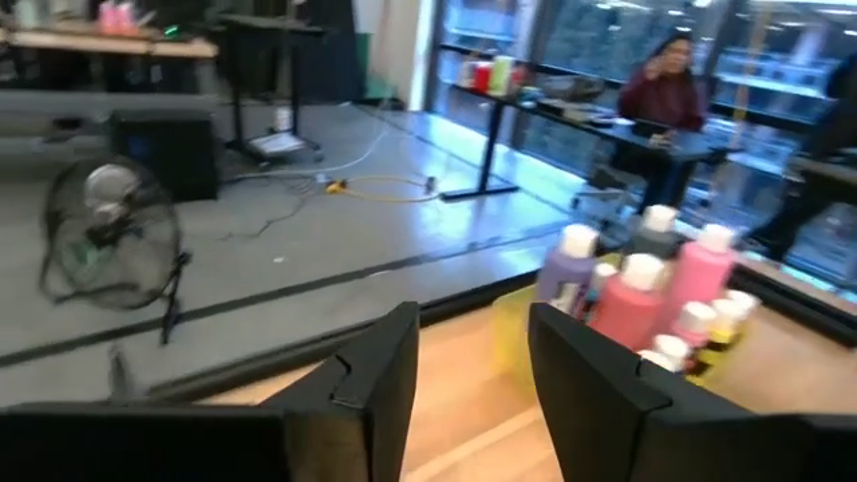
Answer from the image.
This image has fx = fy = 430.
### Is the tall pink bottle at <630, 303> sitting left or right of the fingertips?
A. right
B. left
A

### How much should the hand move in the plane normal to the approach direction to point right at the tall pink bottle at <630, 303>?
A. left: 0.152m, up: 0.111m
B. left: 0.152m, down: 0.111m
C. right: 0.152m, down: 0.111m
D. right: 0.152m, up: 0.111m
C

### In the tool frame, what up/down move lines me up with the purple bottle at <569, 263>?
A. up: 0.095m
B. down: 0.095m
B

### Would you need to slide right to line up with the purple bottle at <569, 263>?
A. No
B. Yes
B

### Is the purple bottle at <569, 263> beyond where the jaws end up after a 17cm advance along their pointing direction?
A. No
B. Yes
B

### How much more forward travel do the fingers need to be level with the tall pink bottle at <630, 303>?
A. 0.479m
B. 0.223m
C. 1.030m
B

